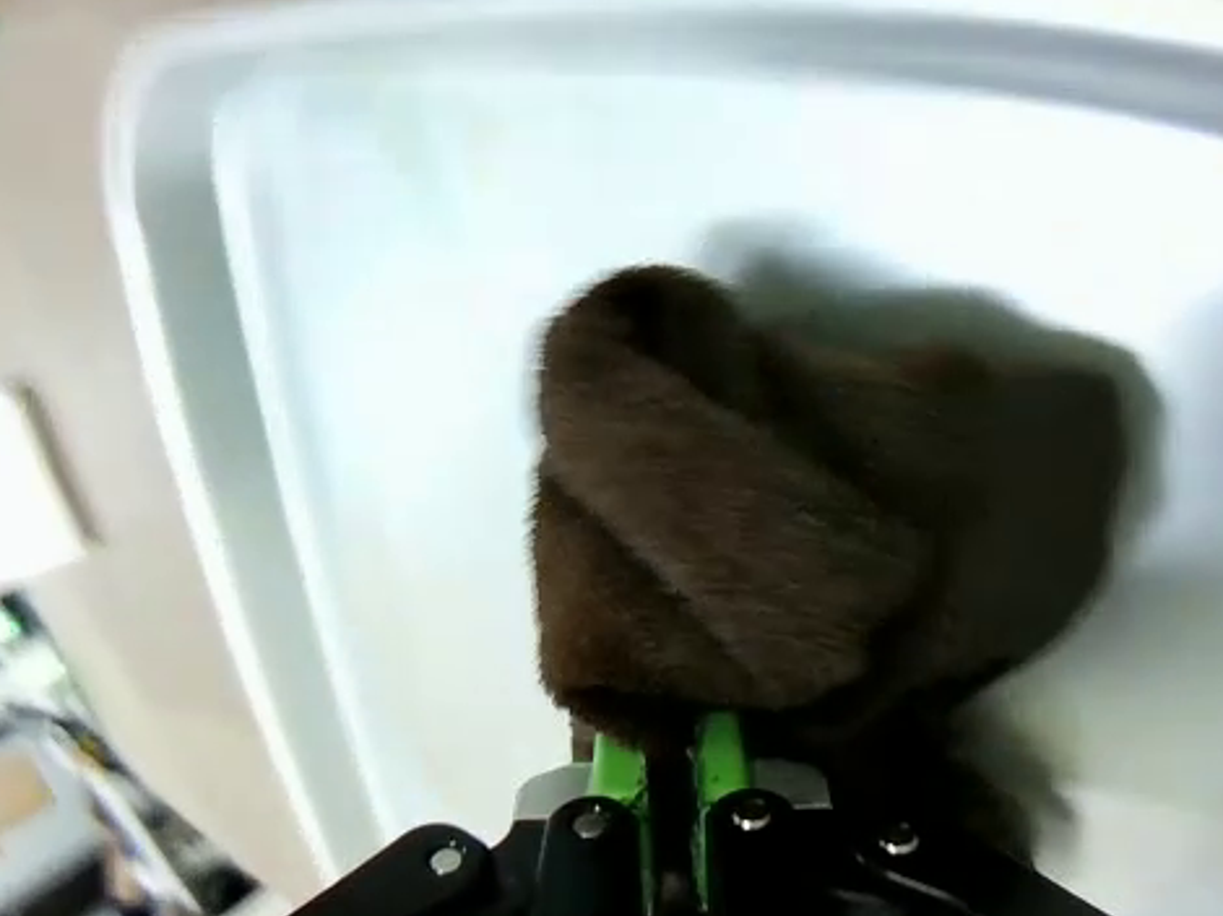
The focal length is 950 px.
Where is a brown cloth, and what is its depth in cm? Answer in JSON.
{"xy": [805, 537], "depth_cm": 10.8}
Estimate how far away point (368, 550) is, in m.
0.249
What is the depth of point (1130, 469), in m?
0.108
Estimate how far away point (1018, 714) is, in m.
0.135
